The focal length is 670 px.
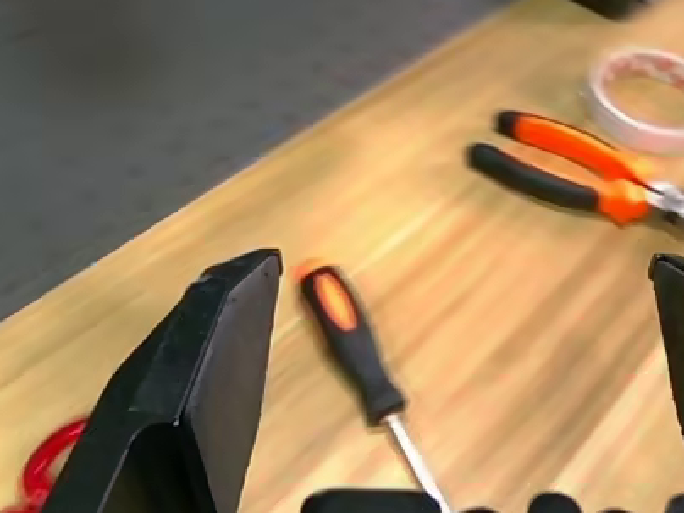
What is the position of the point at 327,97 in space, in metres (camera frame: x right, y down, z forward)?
(-0.008, -0.096, 0.403)

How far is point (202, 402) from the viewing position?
8.9cm

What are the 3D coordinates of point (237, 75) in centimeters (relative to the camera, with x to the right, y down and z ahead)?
(-5.2, -9.1, 34.2)

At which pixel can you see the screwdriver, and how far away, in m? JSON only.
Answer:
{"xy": [363, 364], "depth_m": 0.294}

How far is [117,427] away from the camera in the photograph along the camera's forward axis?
8.2 cm

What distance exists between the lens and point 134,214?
1.139 ft

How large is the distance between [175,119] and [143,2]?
0.061 metres

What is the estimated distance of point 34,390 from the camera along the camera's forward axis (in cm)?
30.8

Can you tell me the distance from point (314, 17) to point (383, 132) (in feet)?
0.265

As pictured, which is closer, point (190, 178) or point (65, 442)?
point (65, 442)

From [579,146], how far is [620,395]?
0.152m

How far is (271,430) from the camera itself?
293 mm

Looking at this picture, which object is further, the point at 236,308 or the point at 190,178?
the point at 190,178

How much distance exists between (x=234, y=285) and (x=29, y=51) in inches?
8.04

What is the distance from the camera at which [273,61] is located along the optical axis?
13.96 inches

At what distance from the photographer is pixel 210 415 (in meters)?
0.092

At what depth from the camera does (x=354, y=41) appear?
15.36 inches

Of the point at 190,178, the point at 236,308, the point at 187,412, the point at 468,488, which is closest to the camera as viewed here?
the point at 187,412
